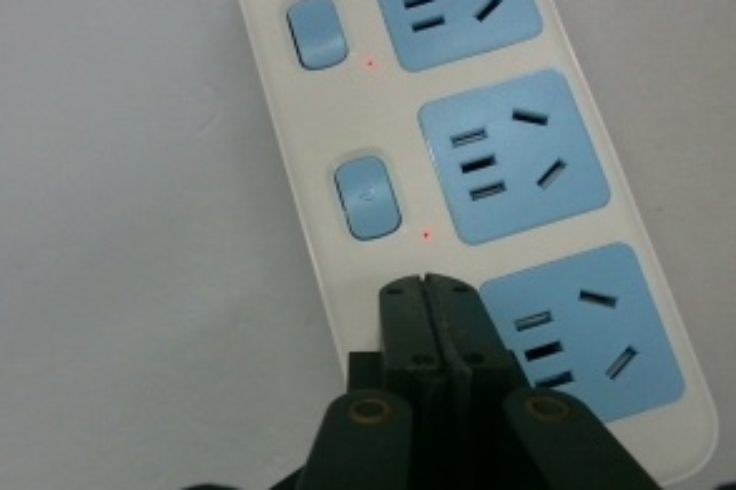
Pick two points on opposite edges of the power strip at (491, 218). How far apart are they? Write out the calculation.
Real size ≈ 7.0 cm
Edge pixels: (321, 283), (622, 170)
Apparent size = √((622 - 321)² + (283 - 170)²) = 322 px
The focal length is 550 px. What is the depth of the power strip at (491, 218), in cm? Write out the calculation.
Distance = focal length × real size / apparent size = 550 × 7.0 / 322 = 12.0 cm
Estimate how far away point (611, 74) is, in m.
0.155
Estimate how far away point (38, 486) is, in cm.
13.8
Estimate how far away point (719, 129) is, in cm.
15.1
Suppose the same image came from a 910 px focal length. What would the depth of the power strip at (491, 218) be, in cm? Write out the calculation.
Distance = focal length × real size / apparent size = 910 × 7.0 / 322 = 19.8 cm
